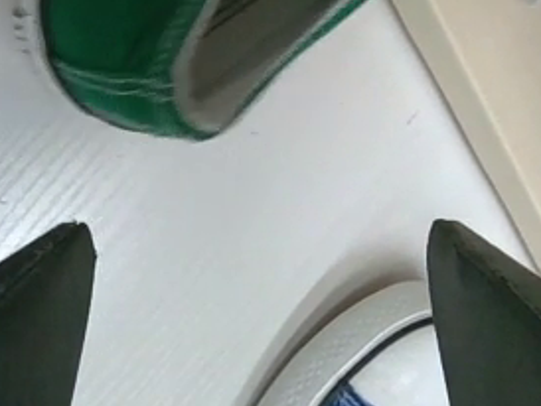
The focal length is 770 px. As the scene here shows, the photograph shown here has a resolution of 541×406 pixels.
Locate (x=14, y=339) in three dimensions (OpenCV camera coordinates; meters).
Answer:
(-0.035, 0.019, 0.106)

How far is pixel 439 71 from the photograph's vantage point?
1.059ft

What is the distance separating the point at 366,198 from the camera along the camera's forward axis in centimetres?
33.6

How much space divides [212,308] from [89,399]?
57 mm

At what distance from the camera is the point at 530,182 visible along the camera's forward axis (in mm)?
354

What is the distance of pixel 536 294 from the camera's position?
0.106 meters

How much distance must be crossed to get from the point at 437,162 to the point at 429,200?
1.8 centimetres

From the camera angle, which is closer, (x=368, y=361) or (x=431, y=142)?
(x=368, y=361)

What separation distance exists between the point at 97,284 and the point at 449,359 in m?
0.164

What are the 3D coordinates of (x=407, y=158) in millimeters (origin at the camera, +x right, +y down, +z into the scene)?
(61, -20, 343)

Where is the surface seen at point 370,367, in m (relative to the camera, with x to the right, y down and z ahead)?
(0.040, 0.066, 0.318)

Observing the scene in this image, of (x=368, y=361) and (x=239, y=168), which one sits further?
(x=368, y=361)

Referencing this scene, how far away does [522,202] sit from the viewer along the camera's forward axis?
0.368m

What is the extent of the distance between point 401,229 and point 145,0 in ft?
0.668

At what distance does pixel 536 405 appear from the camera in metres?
0.095

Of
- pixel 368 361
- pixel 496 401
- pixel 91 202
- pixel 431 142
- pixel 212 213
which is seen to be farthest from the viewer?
pixel 431 142

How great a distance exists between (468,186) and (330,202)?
8.5 cm

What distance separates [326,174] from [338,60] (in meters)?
0.047

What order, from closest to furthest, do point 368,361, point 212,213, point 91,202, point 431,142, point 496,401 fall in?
point 496,401 < point 91,202 < point 212,213 < point 368,361 < point 431,142

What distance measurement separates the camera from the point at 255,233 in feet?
1.011

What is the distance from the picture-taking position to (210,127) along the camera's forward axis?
0.195 meters

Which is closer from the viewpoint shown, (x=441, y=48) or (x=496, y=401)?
(x=496, y=401)

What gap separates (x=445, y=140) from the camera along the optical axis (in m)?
0.353
